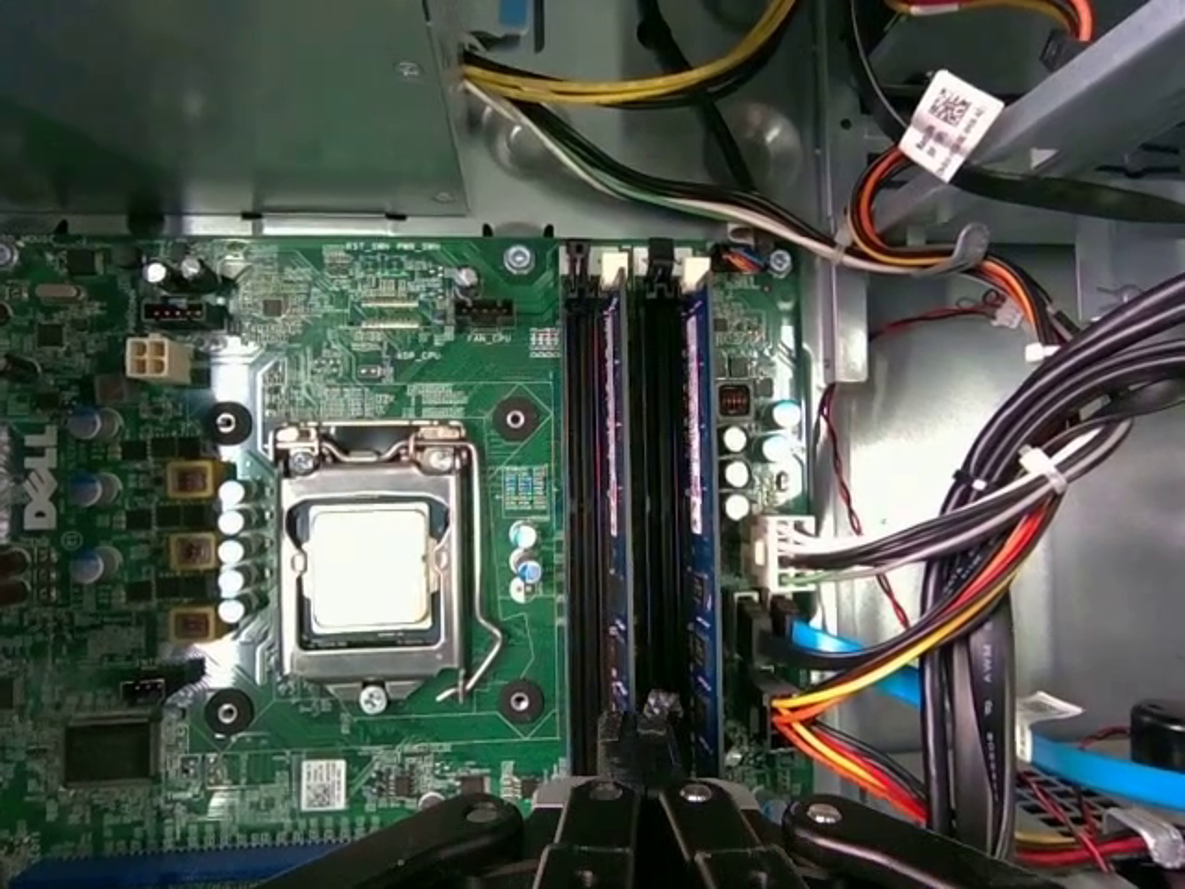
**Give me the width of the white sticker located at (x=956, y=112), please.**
0.5 in

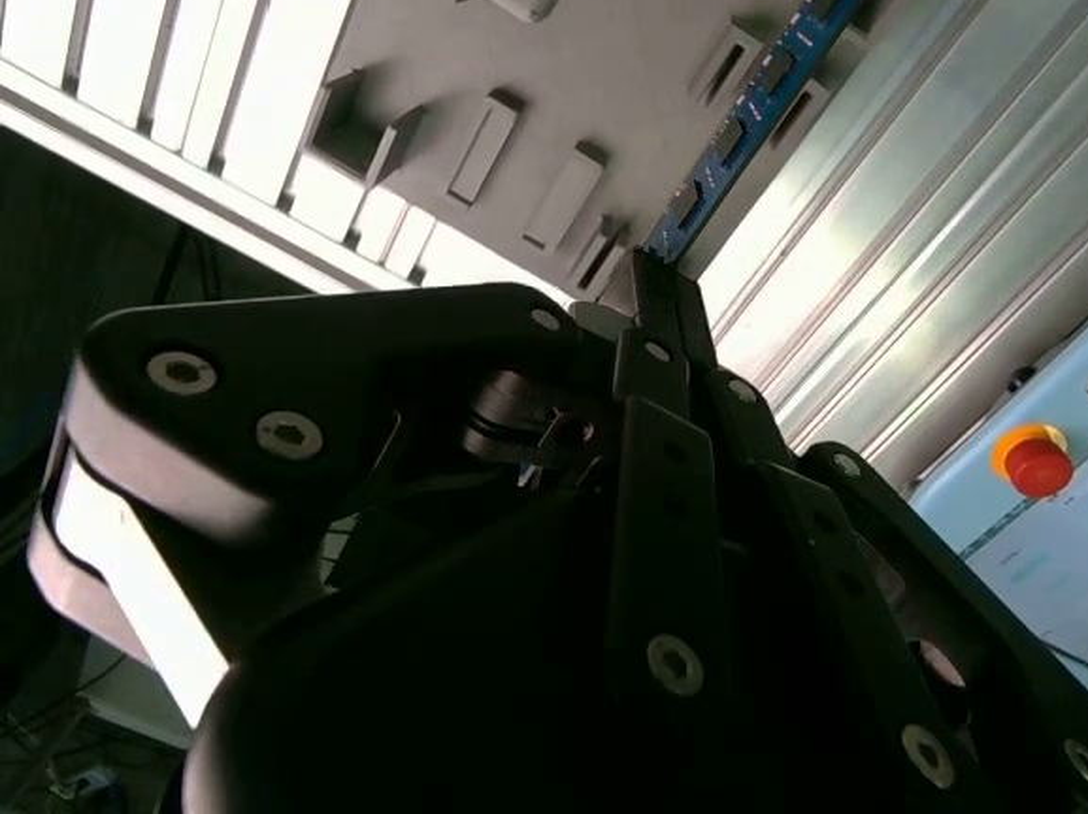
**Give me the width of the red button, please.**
1.1 in

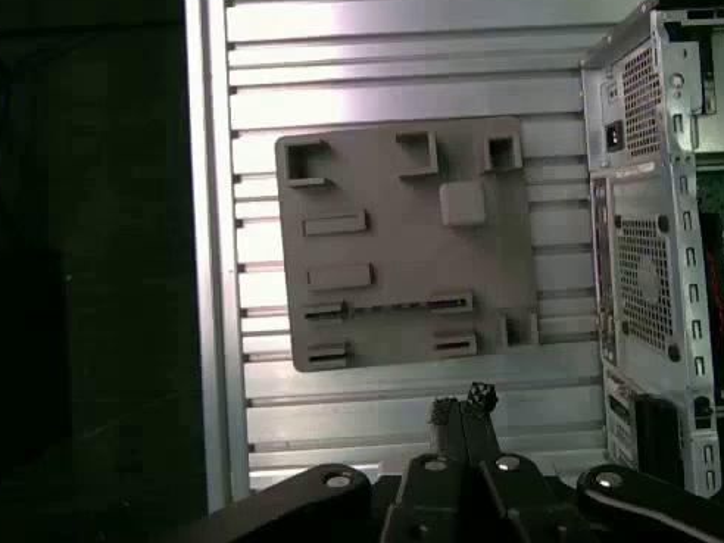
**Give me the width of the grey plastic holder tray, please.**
5.4 in

